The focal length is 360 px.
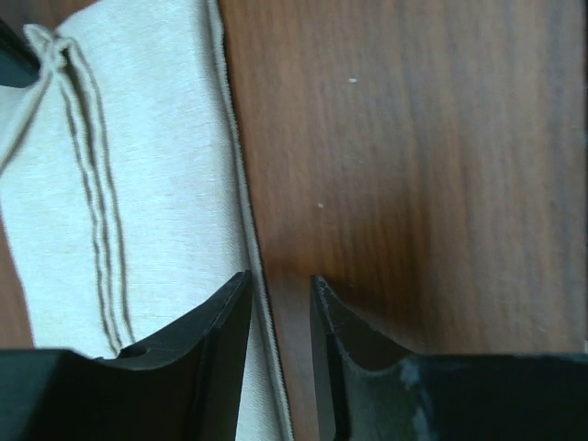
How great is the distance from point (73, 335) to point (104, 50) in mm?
170

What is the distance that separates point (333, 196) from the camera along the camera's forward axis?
14.3 cm

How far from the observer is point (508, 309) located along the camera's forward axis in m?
0.125

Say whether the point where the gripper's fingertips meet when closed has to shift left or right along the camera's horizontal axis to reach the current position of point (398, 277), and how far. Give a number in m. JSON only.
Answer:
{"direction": "right", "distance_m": 0.046}

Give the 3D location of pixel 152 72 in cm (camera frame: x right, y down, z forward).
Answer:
(-6.8, -7.0, 16.4)

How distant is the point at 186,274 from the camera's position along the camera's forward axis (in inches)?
7.03

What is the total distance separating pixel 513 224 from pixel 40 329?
278mm

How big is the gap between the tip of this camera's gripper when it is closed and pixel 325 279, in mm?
19

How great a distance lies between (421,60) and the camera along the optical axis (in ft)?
0.404

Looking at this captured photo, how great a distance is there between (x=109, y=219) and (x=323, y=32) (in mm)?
143

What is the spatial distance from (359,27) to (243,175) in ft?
0.243

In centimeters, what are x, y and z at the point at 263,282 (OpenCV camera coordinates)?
(-1.7, 2.7, 16.2)

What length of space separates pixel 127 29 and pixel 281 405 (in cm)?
19.1

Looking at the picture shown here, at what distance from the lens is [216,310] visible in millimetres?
101

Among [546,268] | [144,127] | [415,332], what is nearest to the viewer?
[546,268]

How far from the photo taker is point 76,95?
7.07 inches

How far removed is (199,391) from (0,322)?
0.282 meters

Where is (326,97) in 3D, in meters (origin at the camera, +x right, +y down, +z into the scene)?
(0.010, -0.049, 0.138)

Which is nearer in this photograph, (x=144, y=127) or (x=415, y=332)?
(x=415, y=332)

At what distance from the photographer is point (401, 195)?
13.3 cm

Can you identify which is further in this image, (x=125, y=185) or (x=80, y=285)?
(x=80, y=285)

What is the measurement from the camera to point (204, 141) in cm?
15.7

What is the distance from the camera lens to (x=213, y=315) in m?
0.097

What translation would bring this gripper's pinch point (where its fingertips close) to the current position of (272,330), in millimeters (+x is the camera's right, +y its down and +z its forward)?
(-4, 25, 16)

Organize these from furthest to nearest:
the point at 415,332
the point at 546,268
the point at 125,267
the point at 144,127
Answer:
1. the point at 125,267
2. the point at 144,127
3. the point at 415,332
4. the point at 546,268

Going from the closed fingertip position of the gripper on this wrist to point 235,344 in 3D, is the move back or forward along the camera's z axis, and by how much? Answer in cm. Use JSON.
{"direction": "back", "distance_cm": 5.1}

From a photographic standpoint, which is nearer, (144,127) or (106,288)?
(144,127)
